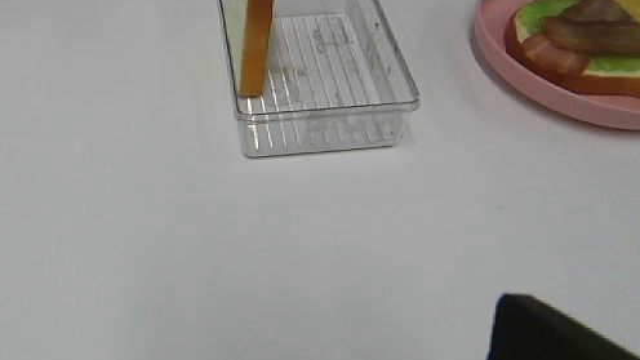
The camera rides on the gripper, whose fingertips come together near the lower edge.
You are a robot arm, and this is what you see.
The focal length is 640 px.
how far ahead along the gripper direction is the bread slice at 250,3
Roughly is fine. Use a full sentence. Ignoring sideways offset, the bread slice at 250,3 is ahead of the fingertips along the gripper's axis by 37 centimeters.
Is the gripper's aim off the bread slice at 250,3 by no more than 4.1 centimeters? Yes.
